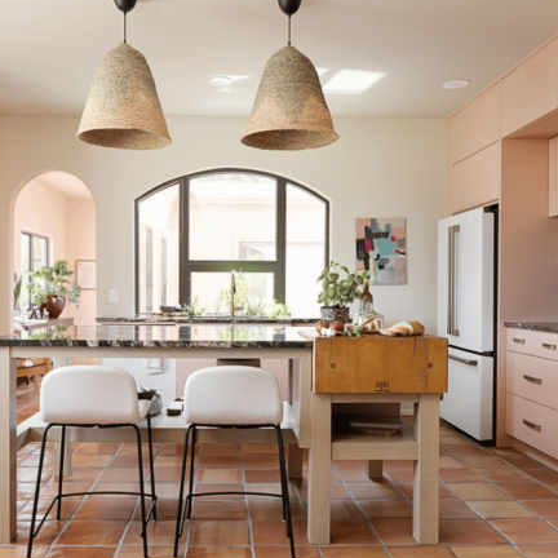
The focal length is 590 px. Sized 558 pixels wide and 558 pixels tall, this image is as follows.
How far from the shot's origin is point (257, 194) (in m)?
6.75

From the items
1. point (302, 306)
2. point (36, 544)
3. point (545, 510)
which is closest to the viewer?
point (36, 544)

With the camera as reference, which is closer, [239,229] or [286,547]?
[286,547]

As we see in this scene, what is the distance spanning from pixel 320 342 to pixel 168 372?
176cm

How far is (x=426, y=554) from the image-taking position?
253 centimetres

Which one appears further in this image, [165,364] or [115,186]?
[115,186]

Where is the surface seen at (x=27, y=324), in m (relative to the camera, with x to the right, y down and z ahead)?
(-2.52, 0.46, 5.76)

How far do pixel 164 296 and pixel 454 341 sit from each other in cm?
383

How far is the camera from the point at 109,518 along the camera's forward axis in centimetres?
283

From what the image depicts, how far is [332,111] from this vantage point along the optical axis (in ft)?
17.5

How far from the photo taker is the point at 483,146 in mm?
4782

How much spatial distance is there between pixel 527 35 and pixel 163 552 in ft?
12.0

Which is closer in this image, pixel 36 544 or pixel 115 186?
pixel 36 544

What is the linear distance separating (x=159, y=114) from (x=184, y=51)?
5.23 ft

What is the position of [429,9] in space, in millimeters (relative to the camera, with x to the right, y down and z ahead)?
(853, -1533, 3515)

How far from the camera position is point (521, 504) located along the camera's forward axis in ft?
10.4

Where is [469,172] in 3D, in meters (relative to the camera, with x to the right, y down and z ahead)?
(1.57, -0.88, 5.06)

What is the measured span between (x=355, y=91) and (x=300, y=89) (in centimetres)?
234

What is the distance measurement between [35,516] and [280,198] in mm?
3746

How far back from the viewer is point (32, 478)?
134 inches

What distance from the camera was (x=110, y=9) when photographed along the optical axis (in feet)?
11.2

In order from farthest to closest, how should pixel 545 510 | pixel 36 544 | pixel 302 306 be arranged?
1. pixel 302 306
2. pixel 545 510
3. pixel 36 544

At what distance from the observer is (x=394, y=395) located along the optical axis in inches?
104
